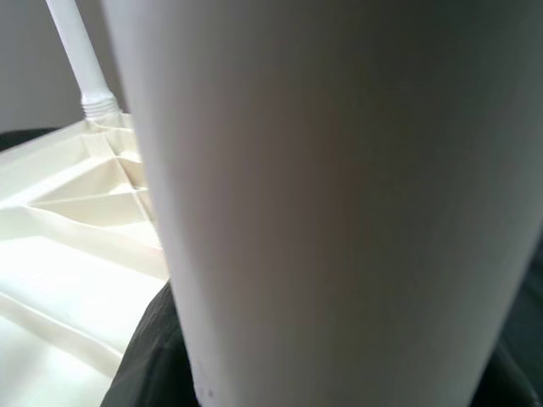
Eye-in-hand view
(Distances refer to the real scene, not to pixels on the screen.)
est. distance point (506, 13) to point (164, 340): 6.9cm.
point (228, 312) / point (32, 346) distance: 15.7cm.
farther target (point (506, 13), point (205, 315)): Point (205, 315).
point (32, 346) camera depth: 16.2cm.
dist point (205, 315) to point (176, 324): 0.8cm.
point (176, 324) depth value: 6.4cm.
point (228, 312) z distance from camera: 5.9cm.
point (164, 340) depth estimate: 6.1cm.
